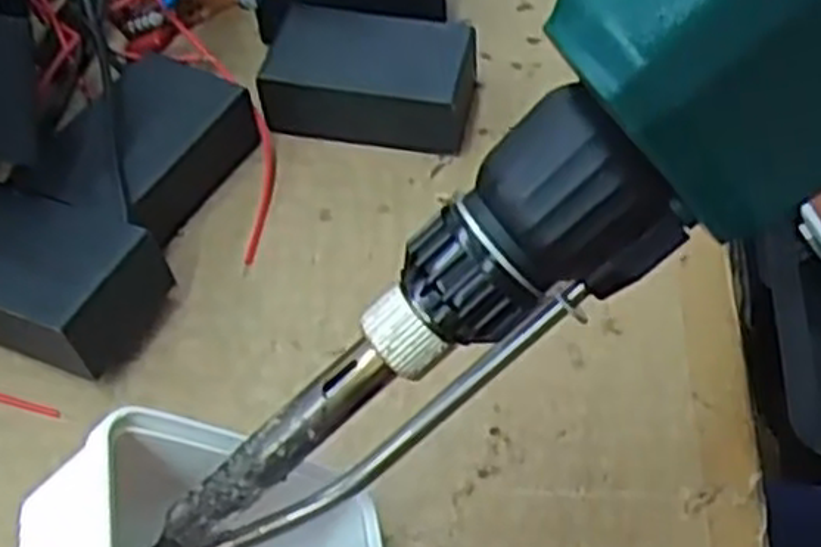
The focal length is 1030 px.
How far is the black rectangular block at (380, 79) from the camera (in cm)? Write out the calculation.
Opposite edges: (259, 70), (475, 93)
True size ≈ 5.4 cm
Apparent size = √((475 - 259)² + (93 - 70)²) = 217 px
Distance from the camera = focal length × true size / apparent size = 1030 × 5.4 / 217 = 25.6 cm
